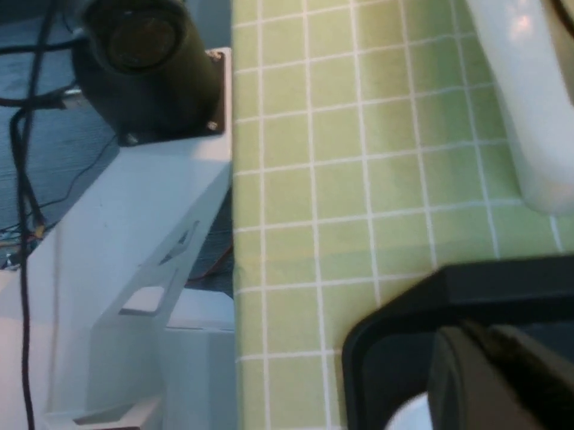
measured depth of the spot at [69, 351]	499 mm
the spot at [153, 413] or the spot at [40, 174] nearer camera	the spot at [153, 413]
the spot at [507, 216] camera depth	371 mm
